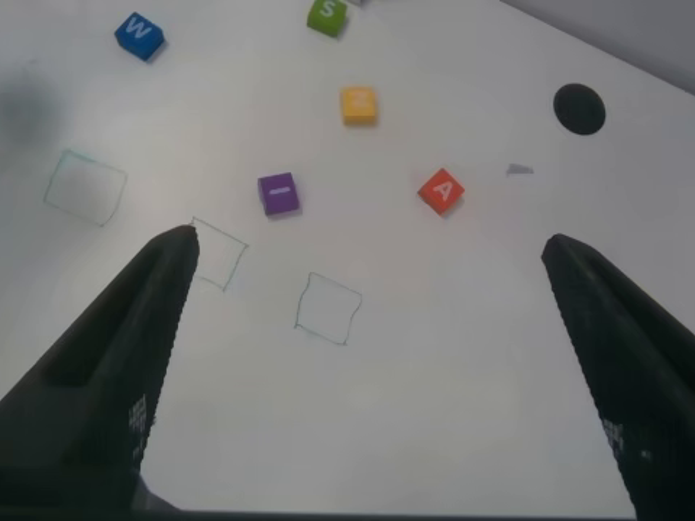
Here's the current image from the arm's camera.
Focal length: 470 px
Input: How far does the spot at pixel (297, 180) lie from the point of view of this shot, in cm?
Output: It's 42.4 cm away.
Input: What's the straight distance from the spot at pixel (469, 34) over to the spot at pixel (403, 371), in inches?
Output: It's about 13.8 in.
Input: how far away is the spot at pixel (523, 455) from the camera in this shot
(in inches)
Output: Approximately 16.1 in.
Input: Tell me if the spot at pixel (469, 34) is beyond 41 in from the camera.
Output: No.
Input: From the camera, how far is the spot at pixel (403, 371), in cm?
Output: The camera is 40.5 cm from the spot at pixel (403, 371).
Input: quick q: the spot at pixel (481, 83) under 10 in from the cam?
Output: No.
